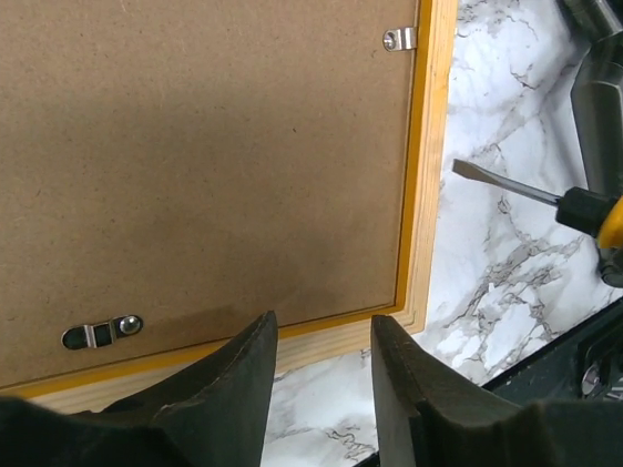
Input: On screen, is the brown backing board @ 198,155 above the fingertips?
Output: yes
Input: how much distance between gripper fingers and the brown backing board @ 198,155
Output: 7.0 cm
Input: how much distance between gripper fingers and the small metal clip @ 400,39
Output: 11.7 cm
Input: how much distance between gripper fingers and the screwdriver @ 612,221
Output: 9.7 cm
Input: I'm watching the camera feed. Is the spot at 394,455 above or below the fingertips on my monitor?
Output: below
